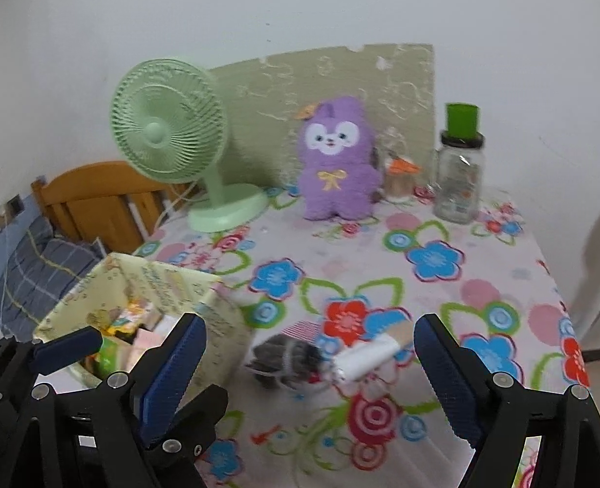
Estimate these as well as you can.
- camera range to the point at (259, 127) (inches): 23
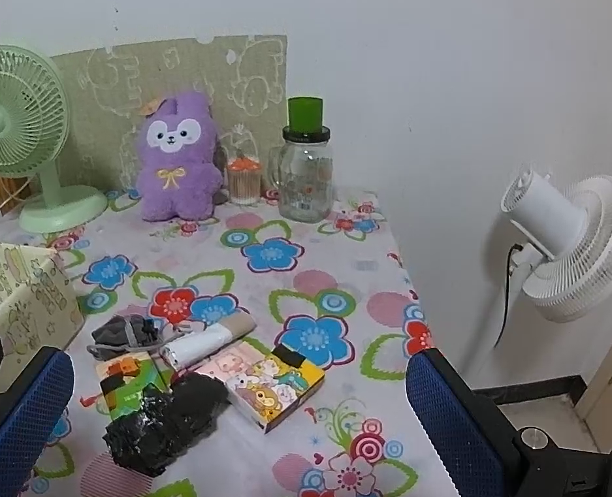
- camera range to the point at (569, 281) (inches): 23
